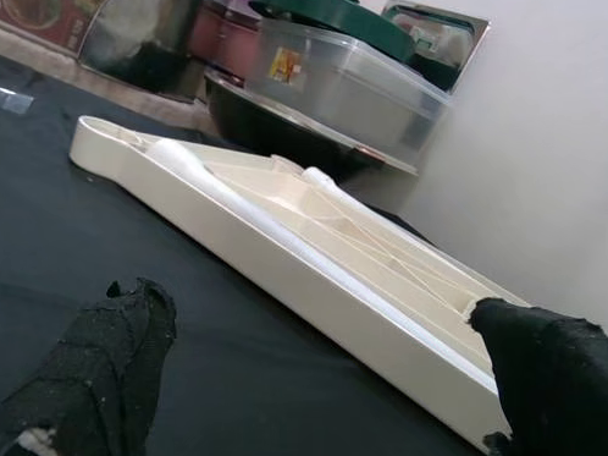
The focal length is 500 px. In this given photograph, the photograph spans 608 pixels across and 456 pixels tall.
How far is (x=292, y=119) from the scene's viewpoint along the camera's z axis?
0.795m

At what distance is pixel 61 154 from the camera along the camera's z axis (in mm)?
412

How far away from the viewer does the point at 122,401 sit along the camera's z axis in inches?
2.78

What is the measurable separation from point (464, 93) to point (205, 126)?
1.593 ft

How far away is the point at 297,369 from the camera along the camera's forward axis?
0.277 meters

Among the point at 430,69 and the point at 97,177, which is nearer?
the point at 97,177

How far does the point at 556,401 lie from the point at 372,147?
82.0 centimetres

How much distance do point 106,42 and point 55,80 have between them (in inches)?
11.24

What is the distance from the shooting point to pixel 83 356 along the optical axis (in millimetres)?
68

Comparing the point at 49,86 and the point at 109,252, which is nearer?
the point at 109,252

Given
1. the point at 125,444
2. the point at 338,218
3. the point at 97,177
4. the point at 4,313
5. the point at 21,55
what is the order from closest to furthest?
1. the point at 125,444
2. the point at 4,313
3. the point at 97,177
4. the point at 338,218
5. the point at 21,55

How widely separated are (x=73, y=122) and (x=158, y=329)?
0.491 metres

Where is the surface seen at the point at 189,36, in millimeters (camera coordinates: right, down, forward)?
(-240, -402, 1045)

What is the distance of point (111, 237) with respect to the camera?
31.8 cm

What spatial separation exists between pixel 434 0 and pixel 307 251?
83.3 cm

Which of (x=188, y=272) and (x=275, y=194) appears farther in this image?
(x=275, y=194)

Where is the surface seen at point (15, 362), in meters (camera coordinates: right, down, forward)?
(-0.110, 0.051, 0.183)

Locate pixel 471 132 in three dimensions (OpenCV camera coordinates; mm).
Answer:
(292, -166, 873)

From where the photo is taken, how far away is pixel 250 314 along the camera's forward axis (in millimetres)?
313

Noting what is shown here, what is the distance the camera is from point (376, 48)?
0.837 m

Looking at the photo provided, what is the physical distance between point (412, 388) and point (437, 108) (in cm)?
68.0

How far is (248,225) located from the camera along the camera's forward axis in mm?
357

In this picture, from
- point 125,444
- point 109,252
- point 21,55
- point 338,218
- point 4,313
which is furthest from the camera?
point 21,55
